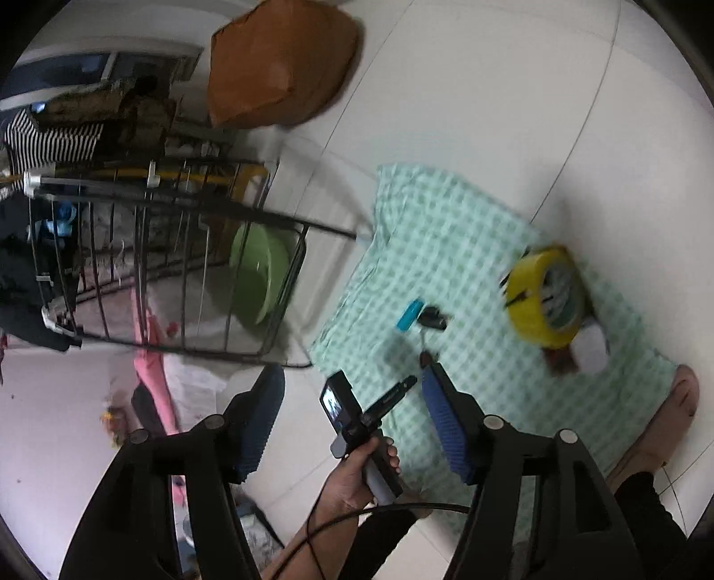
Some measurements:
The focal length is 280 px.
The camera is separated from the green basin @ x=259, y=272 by 964 millimetres.
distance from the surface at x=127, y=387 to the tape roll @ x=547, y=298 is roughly 2677 millimetres
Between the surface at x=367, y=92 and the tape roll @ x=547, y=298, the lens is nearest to the tape roll @ x=547, y=298.
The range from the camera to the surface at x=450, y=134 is 452 millimetres.
